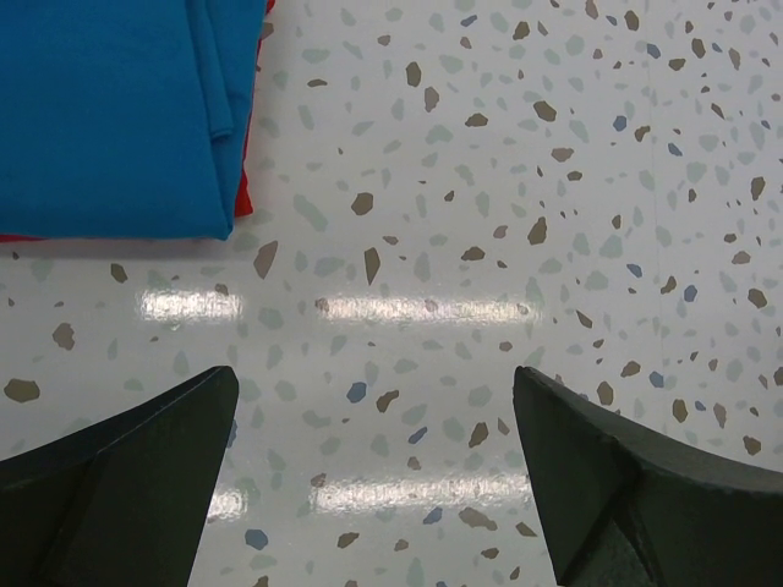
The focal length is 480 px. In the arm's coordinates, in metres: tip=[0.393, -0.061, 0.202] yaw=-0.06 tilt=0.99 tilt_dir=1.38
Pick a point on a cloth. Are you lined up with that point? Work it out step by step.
Cloth: at (93, 70)
Where the gripper would land if lowered vertically: (330, 368)
Gap right in the image ≈ -0.131 m
Gap up in the image ≈ 0.154 m
Image right, in the arm's axes = (cos(yaw), sin(yaw)) = (cos(-0.06), sin(-0.06)) = (0.998, -0.060)
Image up, in the arm's axes = (-sin(yaw), cos(yaw)) = (0.060, 0.998)
Move = gap right × image right + gap up × image up = -0.131 × (0.998, -0.060) + 0.154 × (0.060, 0.998) = (-0.121, 0.162) m
New position = tip + move = (0.393, -0.061) + (-0.121, 0.162) = (0.272, 0.101) m
Length of the move = √((-0.121)² + 0.162²) = 0.202 m
Lined up (within 0.02 m)? 0.202 ≥ 0.02, so no
